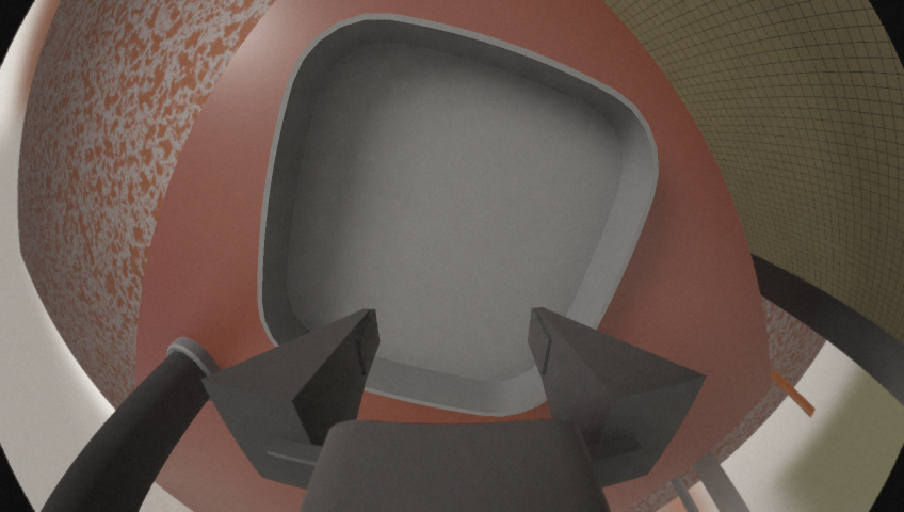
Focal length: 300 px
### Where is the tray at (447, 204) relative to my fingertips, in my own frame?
Go 0.004 m to the left, 0.035 m up and 0.108 m forward.

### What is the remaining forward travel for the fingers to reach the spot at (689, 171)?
Looks like 0.115 m.

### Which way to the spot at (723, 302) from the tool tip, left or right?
From what I can see, right.

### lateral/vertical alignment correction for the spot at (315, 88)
You'd go 0.098 m to the left and 0.124 m up.

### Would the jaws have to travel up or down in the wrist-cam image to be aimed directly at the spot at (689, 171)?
Up.

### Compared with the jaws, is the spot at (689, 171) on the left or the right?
That's right.

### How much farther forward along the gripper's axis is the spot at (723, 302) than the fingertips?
0.118 m from the fingertips.

